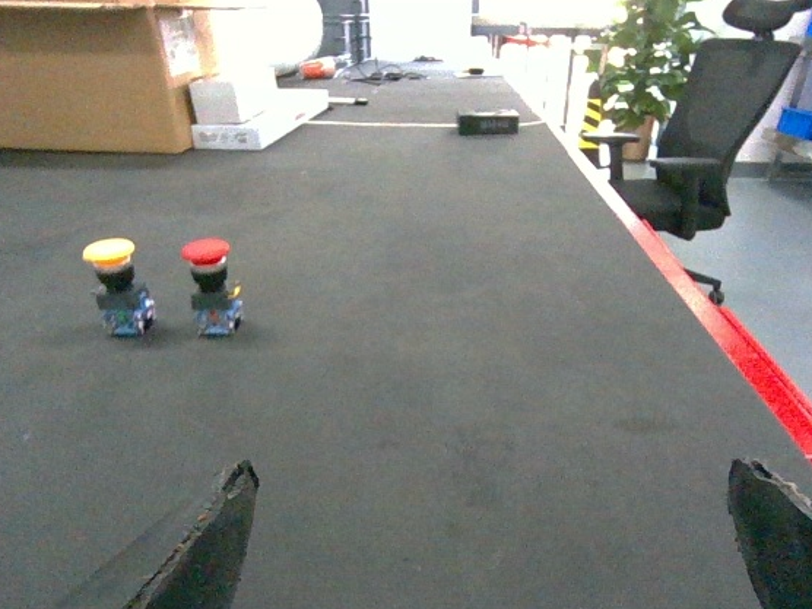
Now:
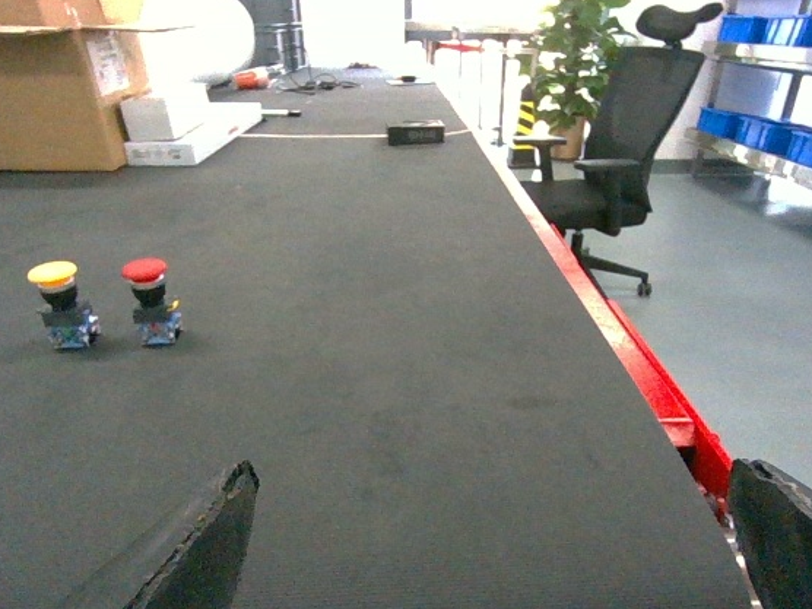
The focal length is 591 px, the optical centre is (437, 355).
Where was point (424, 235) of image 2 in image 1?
[502, 228]
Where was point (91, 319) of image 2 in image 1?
[147, 303]
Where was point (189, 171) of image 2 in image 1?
[254, 156]
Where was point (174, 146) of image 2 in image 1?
[240, 130]
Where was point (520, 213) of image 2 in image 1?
[608, 209]
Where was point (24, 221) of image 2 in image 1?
[88, 200]
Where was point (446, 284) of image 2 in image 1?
[530, 281]
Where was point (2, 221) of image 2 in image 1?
[67, 199]
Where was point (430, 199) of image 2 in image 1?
[506, 190]
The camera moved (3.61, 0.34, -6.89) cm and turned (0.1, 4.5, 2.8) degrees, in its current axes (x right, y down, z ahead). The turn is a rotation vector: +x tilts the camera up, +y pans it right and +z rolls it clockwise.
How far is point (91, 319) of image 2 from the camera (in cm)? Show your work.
Same point in image 1: (147, 303)
Lens distortion: small
Corrected for the turn = (147, 303) rotated by (-0.1, -4.5, -2.8) degrees = (85, 318)
Disparity in x = 85 - 91 = -6 px, too small to triangulate
Estimated depth: about 56.5 cm
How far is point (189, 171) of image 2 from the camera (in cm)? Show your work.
Same point in image 1: (254, 156)
Lens distortion: small
Corrected for the turn = (254, 156) rotated by (-0.1, -4.5, -2.8) degrees = (192, 162)
Disparity in y = 162 - 171 = -9 px, too small to triangulate
Estimated depth: about 115.0 cm
